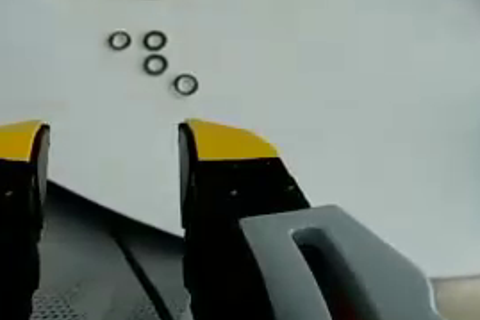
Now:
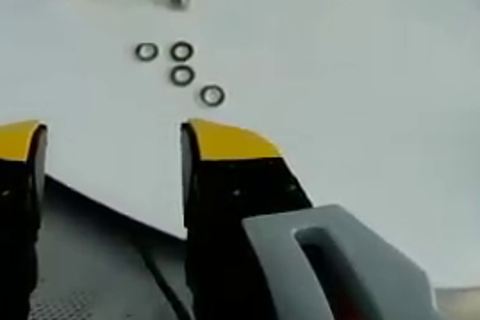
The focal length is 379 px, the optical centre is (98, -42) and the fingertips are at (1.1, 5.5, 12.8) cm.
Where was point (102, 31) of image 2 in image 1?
[75, 20]
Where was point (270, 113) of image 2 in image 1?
[246, 103]
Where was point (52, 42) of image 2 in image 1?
[26, 31]
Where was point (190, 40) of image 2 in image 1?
[163, 29]
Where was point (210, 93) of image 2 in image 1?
[184, 82]
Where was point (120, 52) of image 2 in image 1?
[93, 42]
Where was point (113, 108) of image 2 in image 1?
[88, 98]
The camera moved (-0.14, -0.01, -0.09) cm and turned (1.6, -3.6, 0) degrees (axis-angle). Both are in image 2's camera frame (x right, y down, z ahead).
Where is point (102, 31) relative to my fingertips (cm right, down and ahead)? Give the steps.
In image 1: (75, 20)
Lens distortion: small
Corrected for the turn = (75, 20) rotated by (-1.6, 3.6, 0) degrees = (99, 31)
Shift in x = 99 - 102 = -3 px, too small to triangulate
Depth ≈ 32.5 cm
Right of the camera = (x - centre x) * depth / focal length = (102 - 98) * 32.5 / 379 = 0.3 cm
Down from the camera = (y - centre y) * depth / focal length = (31 - (-42)) * 32.5 / 379 = 6.3 cm
From the fingertips = (right, down, depth) - fingertips = (0.3, 6.3, 32.5) - (1.1, 5.5, 12.8) = (-0.8, 0.8, 19.7) cm
Would closing now pinch that exact spot? no
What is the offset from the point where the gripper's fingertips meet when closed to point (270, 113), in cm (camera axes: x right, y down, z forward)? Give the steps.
In image 1: (246, 103)
Lens distortion: too large to triangulate
Depth ≈ 23.1 cm
Right of the camera ≈ 12.1 cm
Down from the camera ≈ 10.9 cm
From the fingertips = (right, down, depth) - fingertips = (12.1, 10.9, 23.1) - (1.1, 5.5, 12.8) = (11.0, 5.4, 10.3) cm
Would closing now pinch that exact spot? no
